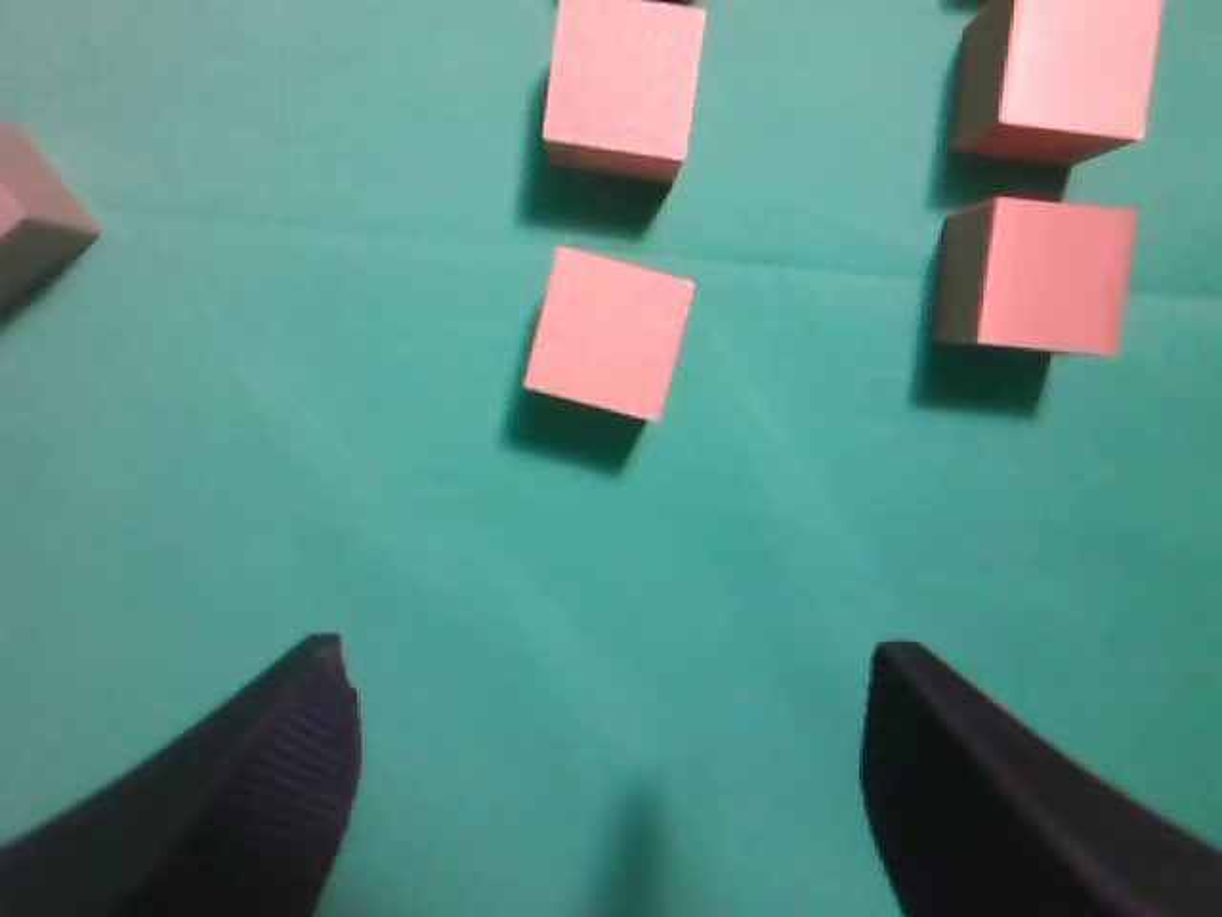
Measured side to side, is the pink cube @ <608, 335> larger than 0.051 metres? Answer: nope
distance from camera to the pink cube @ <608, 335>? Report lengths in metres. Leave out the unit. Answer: 0.195
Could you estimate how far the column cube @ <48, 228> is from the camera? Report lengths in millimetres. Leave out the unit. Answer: 201
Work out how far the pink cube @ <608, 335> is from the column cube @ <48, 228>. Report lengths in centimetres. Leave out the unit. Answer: 12.1
